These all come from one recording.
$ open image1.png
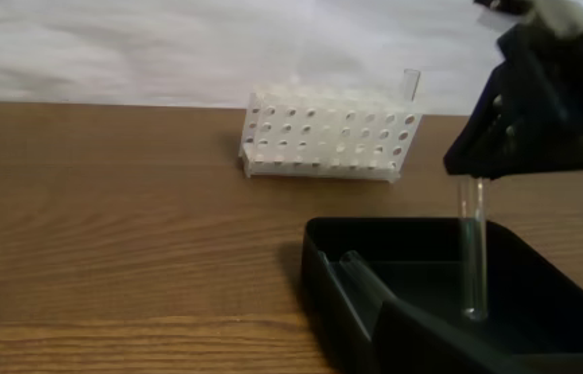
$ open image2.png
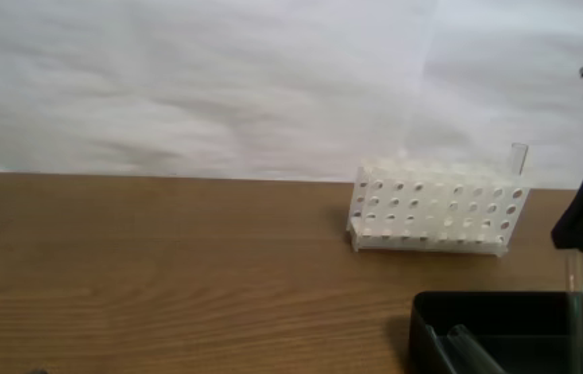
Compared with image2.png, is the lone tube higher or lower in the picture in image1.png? higher
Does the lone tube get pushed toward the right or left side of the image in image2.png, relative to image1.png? right
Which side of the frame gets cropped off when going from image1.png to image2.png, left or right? right
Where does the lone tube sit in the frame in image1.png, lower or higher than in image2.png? higher
